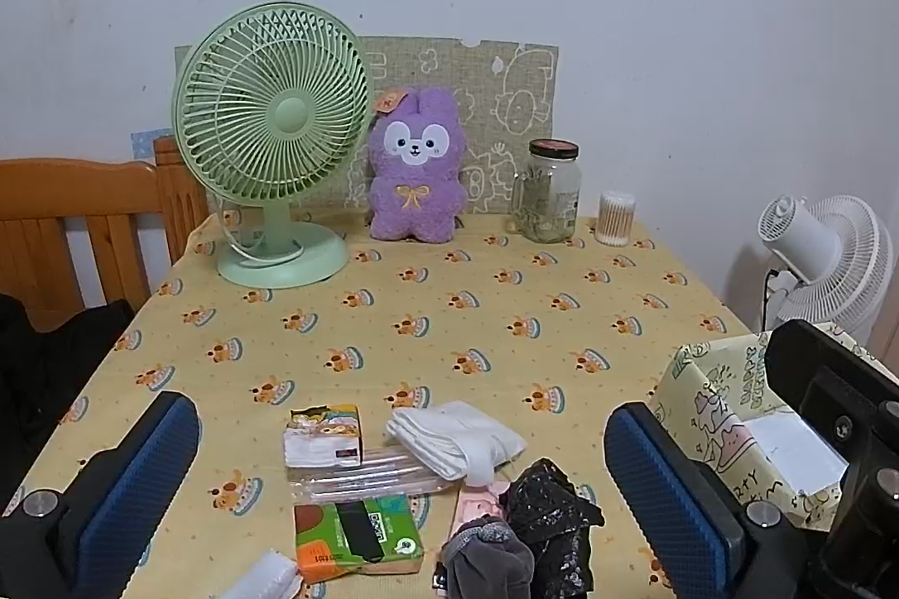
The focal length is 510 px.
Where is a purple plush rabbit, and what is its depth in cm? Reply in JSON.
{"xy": [417, 176], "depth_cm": 69.0}
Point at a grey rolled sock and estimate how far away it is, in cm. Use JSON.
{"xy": [487, 563], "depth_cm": 22.4}
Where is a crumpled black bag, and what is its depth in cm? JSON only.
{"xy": [552, 532], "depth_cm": 25.5}
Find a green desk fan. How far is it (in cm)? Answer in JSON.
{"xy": [274, 138], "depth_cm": 48.1}
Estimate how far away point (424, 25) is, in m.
0.701
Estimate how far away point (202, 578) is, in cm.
25.0
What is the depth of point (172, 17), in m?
0.674
